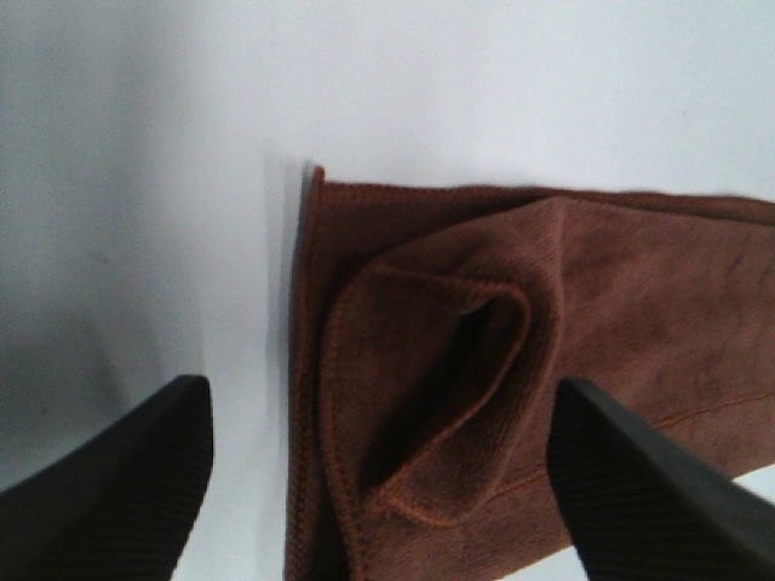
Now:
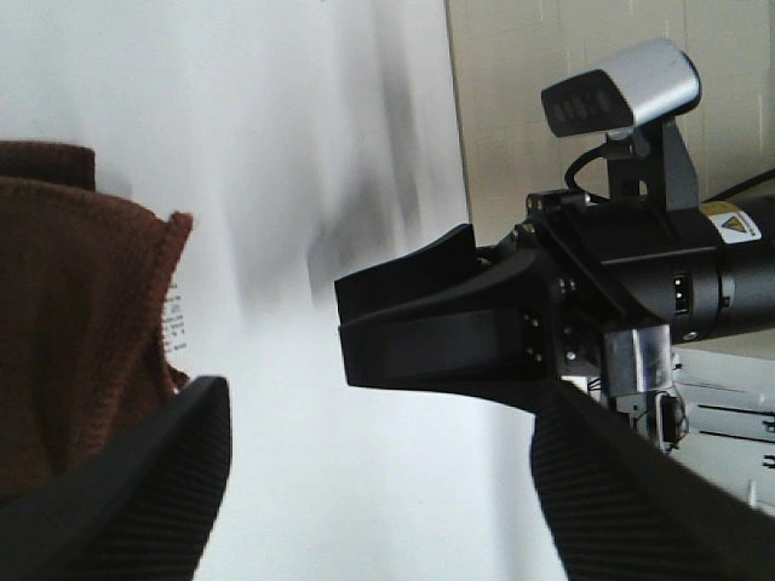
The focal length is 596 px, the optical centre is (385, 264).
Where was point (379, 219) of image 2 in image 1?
out of view
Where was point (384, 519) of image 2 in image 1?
out of view
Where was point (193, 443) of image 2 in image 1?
on the gripper
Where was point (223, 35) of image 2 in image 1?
out of view
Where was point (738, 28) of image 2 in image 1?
out of view
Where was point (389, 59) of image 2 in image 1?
out of view
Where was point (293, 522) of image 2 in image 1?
out of view
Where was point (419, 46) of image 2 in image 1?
out of view
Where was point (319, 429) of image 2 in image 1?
out of view
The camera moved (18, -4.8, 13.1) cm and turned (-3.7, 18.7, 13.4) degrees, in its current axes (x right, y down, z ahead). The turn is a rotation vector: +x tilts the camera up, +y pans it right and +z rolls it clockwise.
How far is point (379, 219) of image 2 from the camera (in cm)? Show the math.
Same point in image 1: out of view, so can't triangulate
Estimated depth ≈ 34.1 cm
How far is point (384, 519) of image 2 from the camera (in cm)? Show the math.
Same point in image 1: out of view, so can't triangulate
Estimated depth ≈ 34.5 cm
